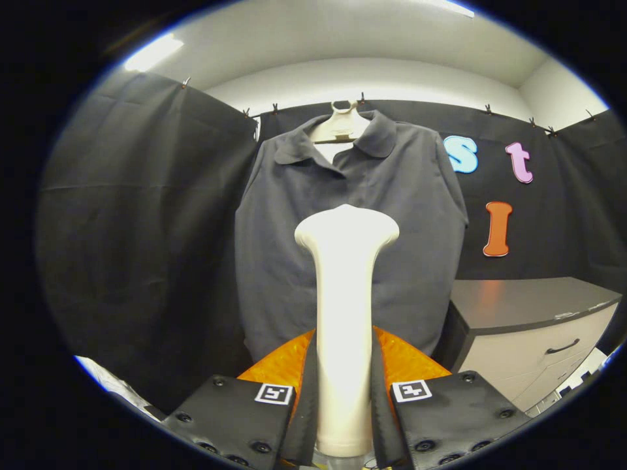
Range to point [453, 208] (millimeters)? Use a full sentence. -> Point [453, 208] sits 315 millimeters from the camera.
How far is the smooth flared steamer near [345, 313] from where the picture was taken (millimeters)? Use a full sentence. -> The camera sees the smooth flared steamer near [345, 313] at a depth of 115 millimeters.
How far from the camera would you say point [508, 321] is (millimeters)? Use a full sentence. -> Looking through the camera, point [508, 321] is about 199 millimeters away.
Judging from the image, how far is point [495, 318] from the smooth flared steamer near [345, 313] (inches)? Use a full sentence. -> Point [495, 318] and the smooth flared steamer near [345, 313] are 11.9 inches apart.
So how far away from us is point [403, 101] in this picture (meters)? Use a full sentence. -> Measured from the camera, point [403, 101] is 1.001 meters away.
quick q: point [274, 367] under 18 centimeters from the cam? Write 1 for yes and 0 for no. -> 1
